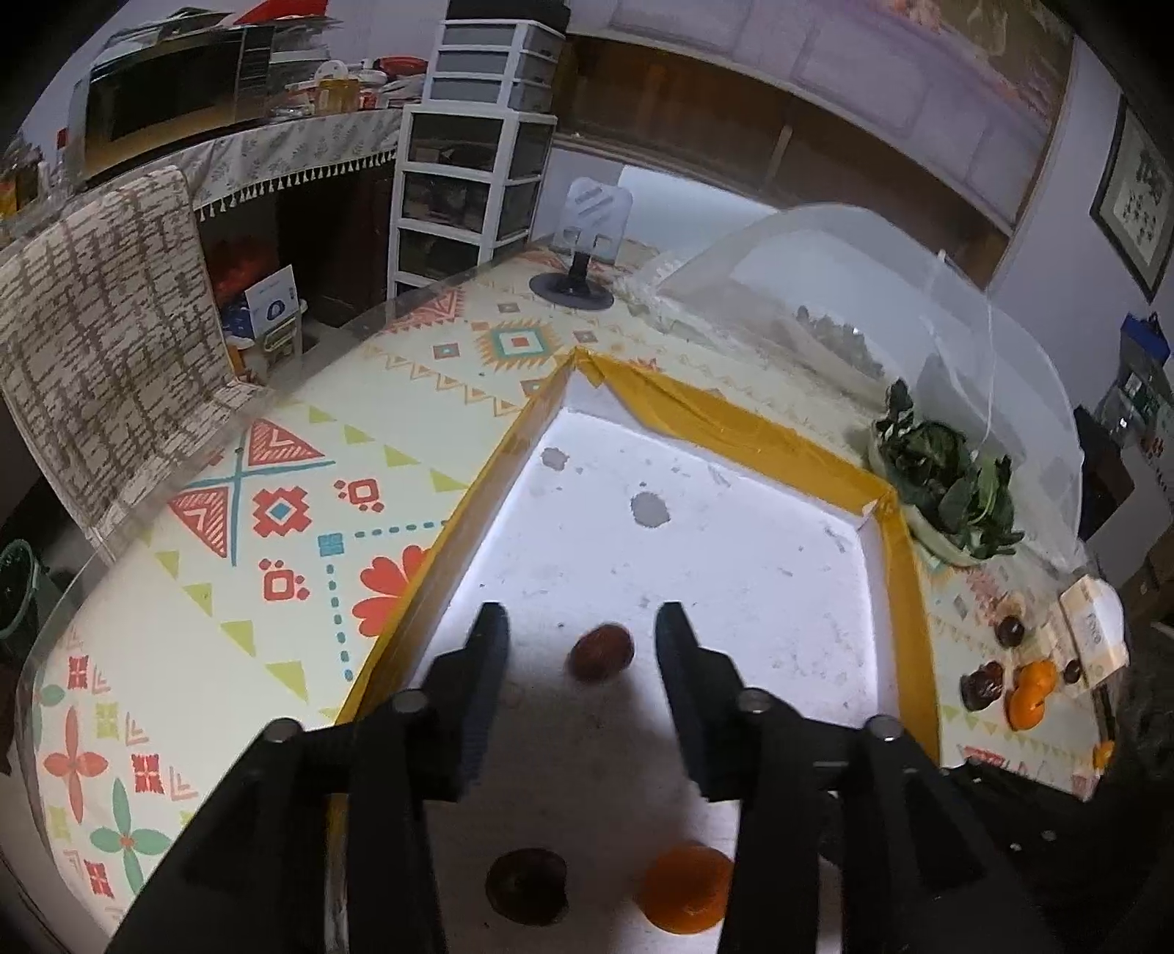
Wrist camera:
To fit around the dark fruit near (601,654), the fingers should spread 2.6 cm.
